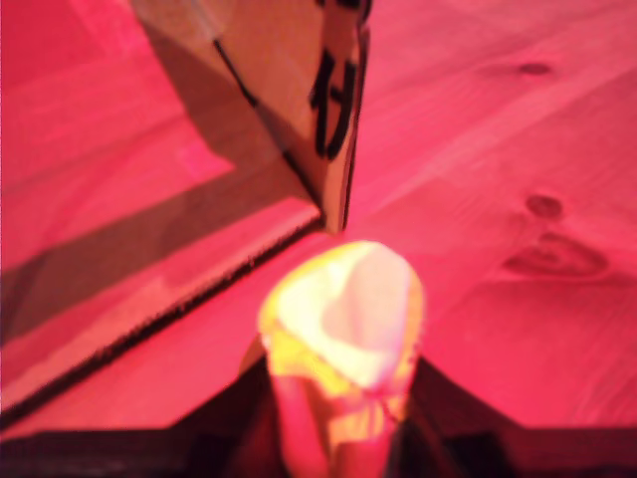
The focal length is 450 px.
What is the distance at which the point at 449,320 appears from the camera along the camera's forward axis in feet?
0.48

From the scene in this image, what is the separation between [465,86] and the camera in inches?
9.13

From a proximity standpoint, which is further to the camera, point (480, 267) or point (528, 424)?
point (480, 267)

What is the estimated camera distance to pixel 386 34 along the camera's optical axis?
0.857ft

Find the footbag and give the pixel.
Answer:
(344, 320)

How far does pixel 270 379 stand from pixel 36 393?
0.07m

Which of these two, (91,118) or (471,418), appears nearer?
(471,418)

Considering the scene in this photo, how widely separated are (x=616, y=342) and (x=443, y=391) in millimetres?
90

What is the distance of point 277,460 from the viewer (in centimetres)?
9.4

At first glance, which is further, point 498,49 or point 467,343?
point 498,49

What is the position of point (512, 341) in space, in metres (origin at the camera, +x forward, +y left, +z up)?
(0.144, -0.061, -0.031)

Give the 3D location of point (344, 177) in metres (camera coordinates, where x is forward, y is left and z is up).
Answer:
(0.147, -0.008, 0.021)

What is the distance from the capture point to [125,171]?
0.17 m

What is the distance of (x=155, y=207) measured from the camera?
0.16 m

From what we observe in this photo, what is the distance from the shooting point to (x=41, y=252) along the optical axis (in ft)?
0.49

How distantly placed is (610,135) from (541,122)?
32mm

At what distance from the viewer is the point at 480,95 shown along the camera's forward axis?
8.96 inches

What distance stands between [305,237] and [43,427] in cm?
9.6
